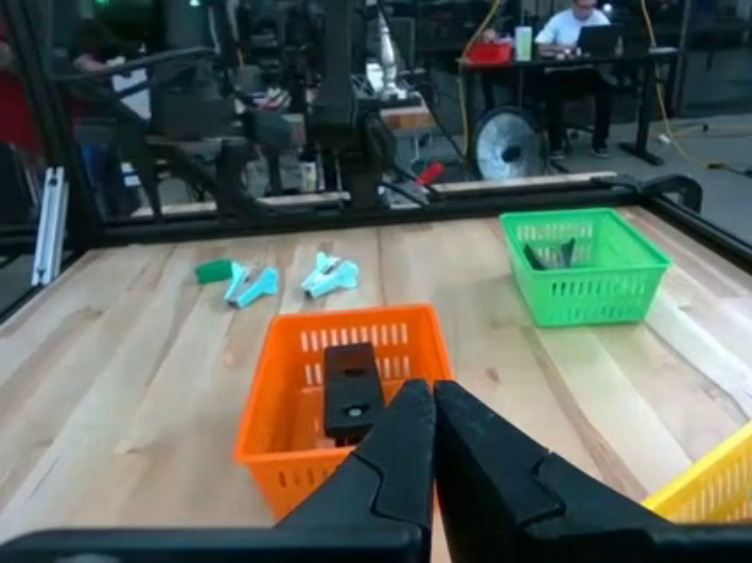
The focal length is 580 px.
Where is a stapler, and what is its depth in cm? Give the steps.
Position in the image: (333, 275)
Opposite edges: (310, 273), (356, 286)
Size in the image = √((356 - 310)² + (286 - 273)²) = 48 px
Actual size ≈ 4.8 cm
Depth = focal length × actual size / size in the image = 580 × 4.8 / 48 = 58.0 cm
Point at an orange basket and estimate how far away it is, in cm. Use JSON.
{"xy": [282, 458], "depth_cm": 25.7}
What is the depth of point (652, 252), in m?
0.469
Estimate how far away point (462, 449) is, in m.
0.082
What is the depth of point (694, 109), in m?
3.639
